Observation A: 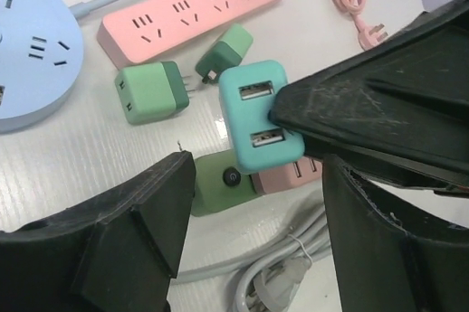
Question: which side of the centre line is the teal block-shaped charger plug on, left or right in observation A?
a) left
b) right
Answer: a)

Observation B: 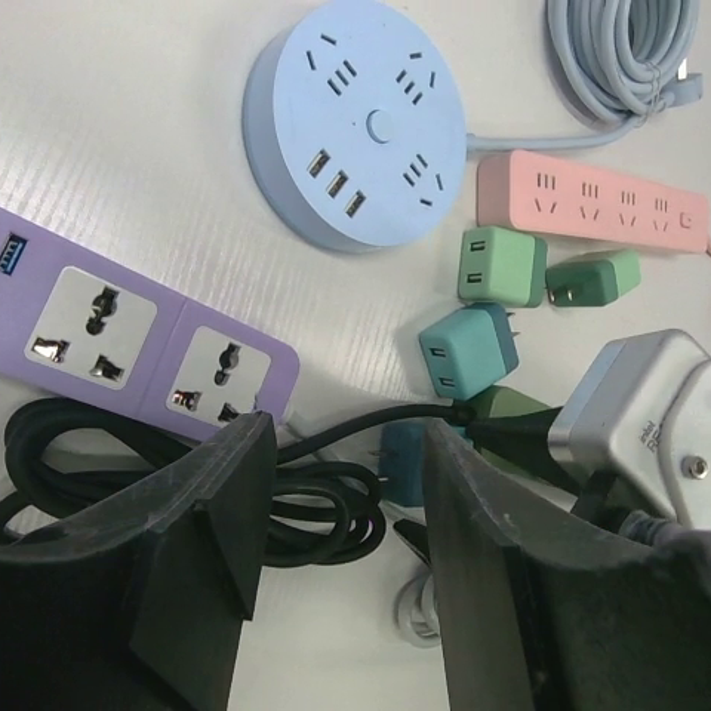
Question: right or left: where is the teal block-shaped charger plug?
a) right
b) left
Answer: a)

